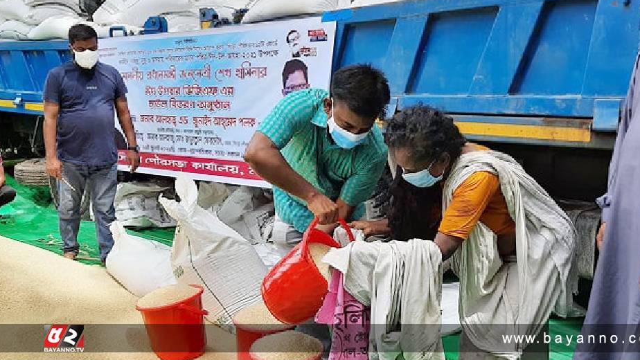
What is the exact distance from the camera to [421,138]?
69.8 inches

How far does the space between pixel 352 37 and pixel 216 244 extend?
4.67ft

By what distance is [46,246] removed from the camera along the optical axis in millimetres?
4401

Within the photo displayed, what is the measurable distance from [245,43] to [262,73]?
233mm

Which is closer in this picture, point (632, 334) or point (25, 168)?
point (632, 334)

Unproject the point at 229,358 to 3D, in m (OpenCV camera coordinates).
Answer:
(-0.38, 0.75, 2.48)

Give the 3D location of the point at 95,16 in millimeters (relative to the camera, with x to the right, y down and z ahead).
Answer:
(-2083, -1523, 5440)

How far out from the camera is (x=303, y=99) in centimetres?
219

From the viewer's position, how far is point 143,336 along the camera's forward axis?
8.38ft

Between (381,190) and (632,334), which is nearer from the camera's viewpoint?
(632,334)

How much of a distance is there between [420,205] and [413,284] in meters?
0.44

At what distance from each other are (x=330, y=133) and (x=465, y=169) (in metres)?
0.58

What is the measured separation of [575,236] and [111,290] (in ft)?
7.56

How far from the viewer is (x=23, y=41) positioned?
5.84 metres

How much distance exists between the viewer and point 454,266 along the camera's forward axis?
200 cm

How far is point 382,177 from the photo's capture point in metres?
3.06

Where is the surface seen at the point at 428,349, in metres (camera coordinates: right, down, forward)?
(0.32, 0.51, 1.74)

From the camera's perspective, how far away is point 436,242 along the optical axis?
1.74m

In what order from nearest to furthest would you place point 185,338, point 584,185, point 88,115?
point 185,338 < point 584,185 < point 88,115

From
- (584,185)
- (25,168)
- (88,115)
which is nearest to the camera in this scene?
(584,185)

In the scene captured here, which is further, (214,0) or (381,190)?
(214,0)

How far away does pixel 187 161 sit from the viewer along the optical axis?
4.45 m

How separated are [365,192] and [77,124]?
2236mm
